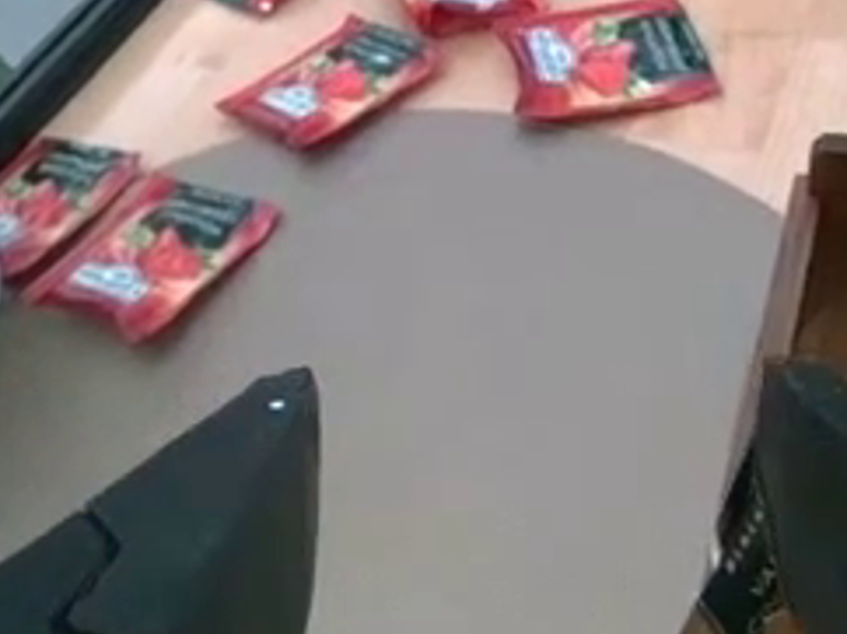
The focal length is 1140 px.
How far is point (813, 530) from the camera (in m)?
0.091
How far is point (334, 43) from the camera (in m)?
0.481
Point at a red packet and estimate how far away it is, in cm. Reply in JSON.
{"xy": [369, 61], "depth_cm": 46.4}
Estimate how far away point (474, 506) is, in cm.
31.4
